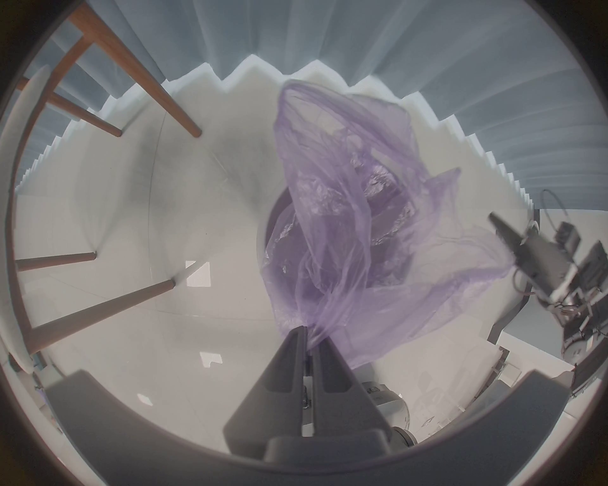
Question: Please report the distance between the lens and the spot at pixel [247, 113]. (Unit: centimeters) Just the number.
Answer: 36.7

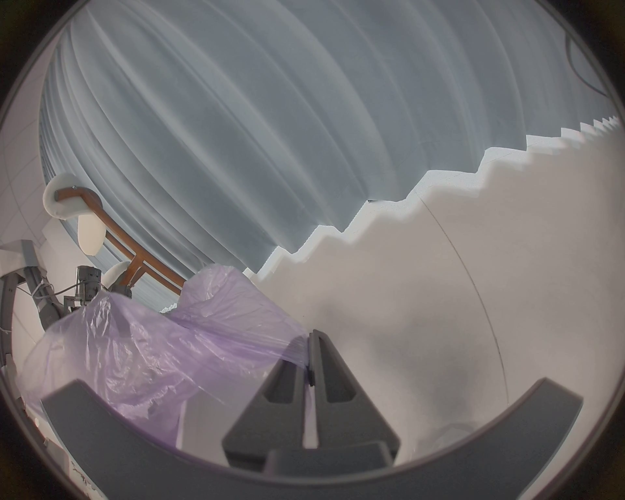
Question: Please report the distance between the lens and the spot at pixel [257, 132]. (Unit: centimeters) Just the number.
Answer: 37.7

